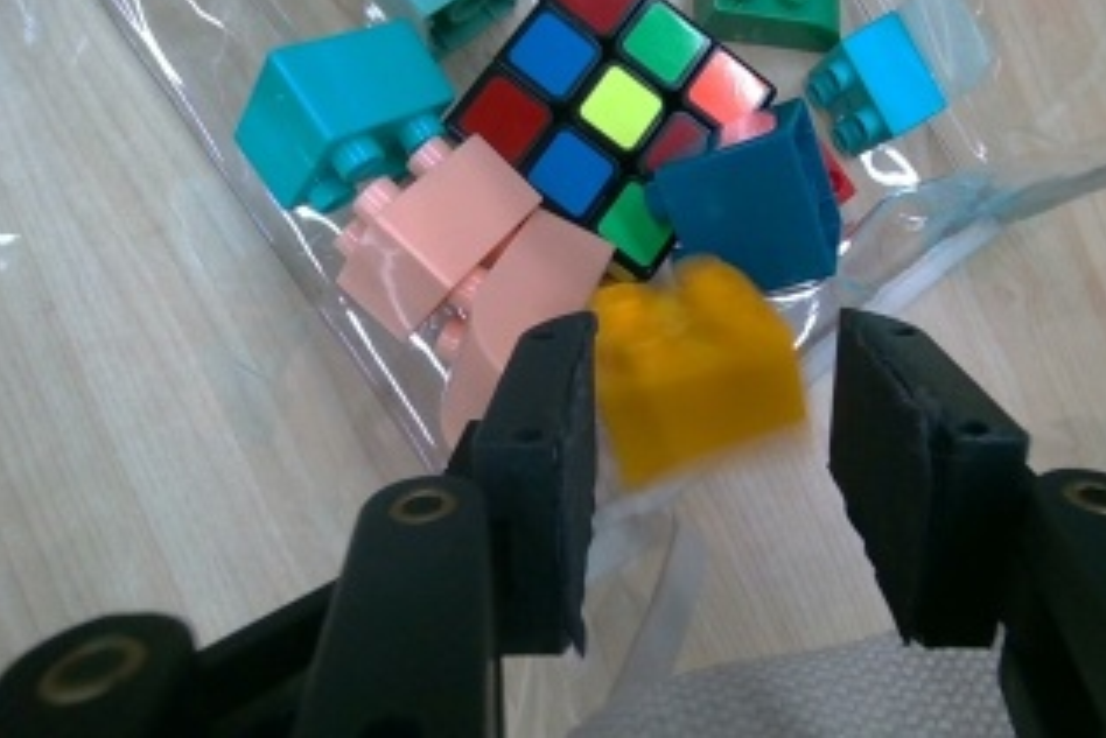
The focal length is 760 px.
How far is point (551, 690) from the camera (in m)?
0.21
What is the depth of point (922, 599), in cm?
7.5
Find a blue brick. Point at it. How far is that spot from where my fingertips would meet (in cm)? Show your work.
Where the fingertips would meet: pixel (713, 363), depth ≈ 11.2 cm
Blue brick: pixel (873, 85), depth ≈ 21.5 cm
Ahead = object depth - fingertip depth = 21.5 - 11.2 = 10.3 cm
Right of the fingertips ≈ 5.3 cm
Down from the fingertips ≈ -7.2 cm
Total distance = √(ahead² + right² + down²) = √(10.3² + 5.3² + (-7.2)²) = 13.6 cm
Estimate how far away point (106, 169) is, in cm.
19.2
